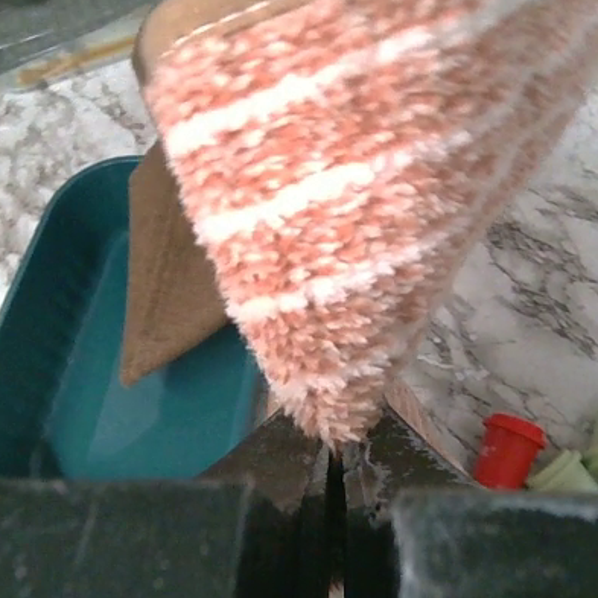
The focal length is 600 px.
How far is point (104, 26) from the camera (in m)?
0.595
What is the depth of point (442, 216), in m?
0.081
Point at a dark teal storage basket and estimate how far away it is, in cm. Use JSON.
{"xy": [28, 391], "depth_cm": 37.4}
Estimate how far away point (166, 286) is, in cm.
35.3
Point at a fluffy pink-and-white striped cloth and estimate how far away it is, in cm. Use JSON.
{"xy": [376, 163], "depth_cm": 7.6}
